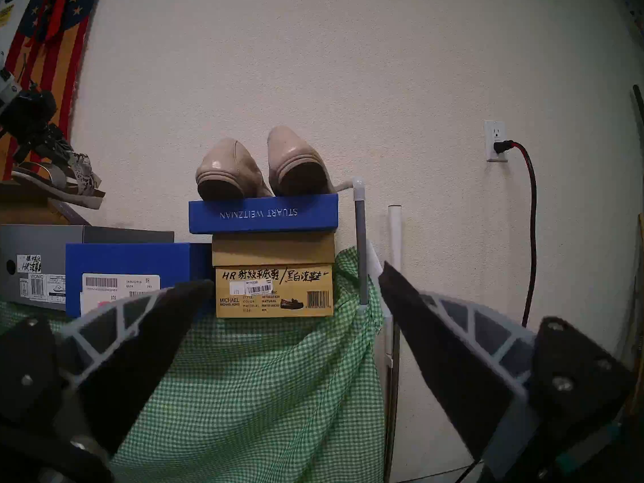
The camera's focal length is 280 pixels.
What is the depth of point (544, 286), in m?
0.660
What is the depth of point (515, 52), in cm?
68.5
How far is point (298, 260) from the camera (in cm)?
32.3
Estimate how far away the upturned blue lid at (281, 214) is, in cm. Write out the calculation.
Real size ≈ 16.7 cm
Edge pixels: (188, 219), (338, 212)
Apparent size = √((338 - 188)² + (219 - 212)²) = 150 px
Distance = focal length · real size / apparent size = 280 · 16.7 / 150 = 31.2 cm
